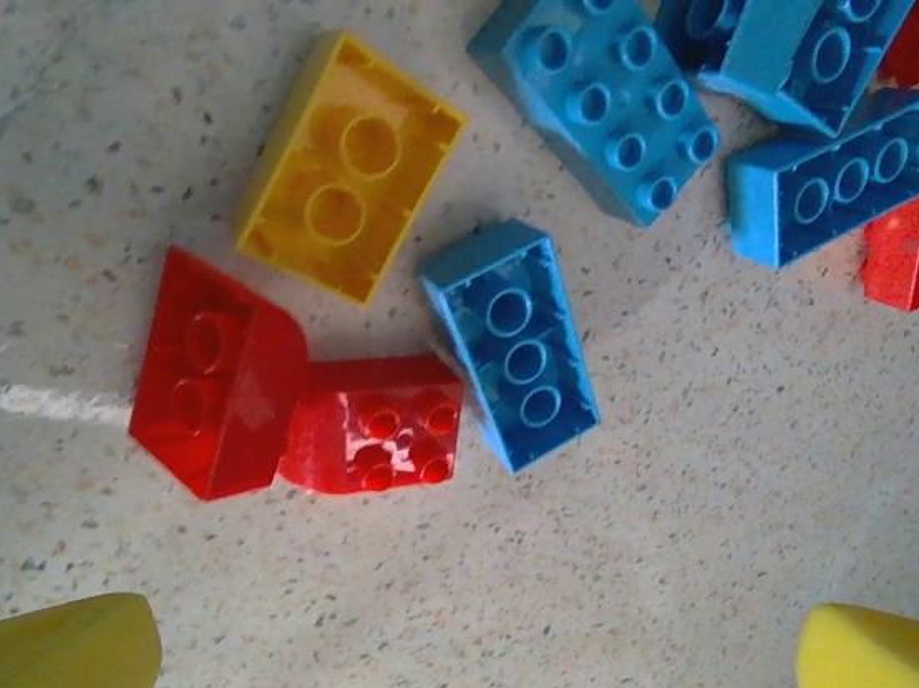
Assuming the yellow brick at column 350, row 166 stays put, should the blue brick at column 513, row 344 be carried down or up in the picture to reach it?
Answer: up
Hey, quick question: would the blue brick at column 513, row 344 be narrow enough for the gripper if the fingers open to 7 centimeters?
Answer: yes
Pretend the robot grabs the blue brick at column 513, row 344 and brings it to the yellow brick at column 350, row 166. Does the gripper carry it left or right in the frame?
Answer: left
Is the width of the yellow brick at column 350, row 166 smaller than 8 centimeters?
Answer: yes
